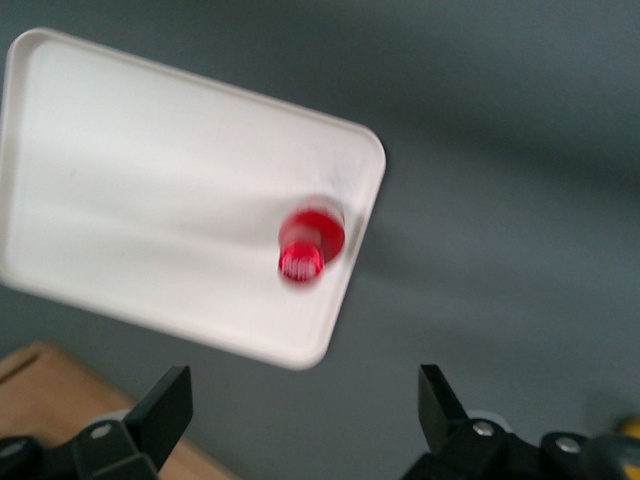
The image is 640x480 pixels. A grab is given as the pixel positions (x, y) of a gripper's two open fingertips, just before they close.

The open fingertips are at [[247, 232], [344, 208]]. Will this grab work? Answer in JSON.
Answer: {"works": false, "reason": "slips"}

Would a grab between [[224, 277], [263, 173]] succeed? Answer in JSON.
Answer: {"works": false, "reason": "misses"}

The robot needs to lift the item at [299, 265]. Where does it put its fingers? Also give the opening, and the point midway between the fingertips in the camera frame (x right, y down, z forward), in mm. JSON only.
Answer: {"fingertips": [[288, 304], [332, 203]], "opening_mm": 75, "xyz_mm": [-10, 10, 256]}

